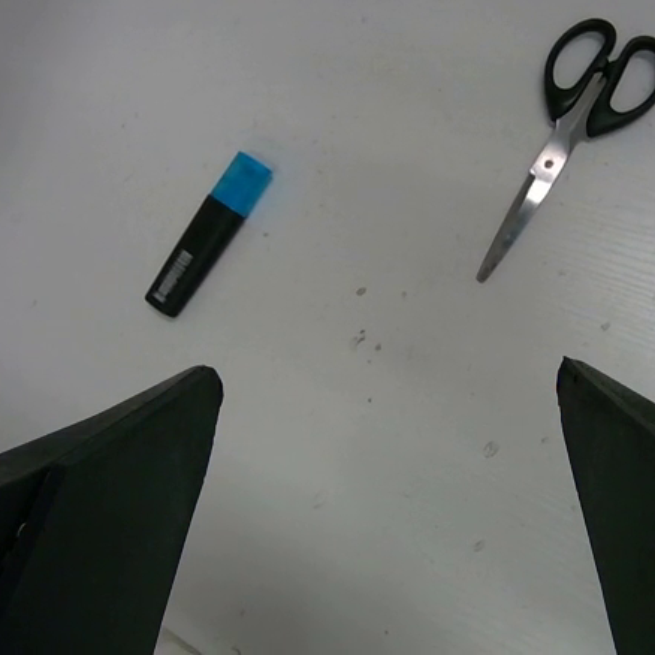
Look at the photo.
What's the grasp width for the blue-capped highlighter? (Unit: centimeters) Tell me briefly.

In reality, the blue-capped highlighter is 2.4 cm wide.

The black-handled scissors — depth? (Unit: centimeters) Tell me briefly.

The camera sees the black-handled scissors at a depth of 31.5 cm.

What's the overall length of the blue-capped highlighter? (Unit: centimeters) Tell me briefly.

The physical length of the blue-capped highlighter comes to roughly 10.3 cm.

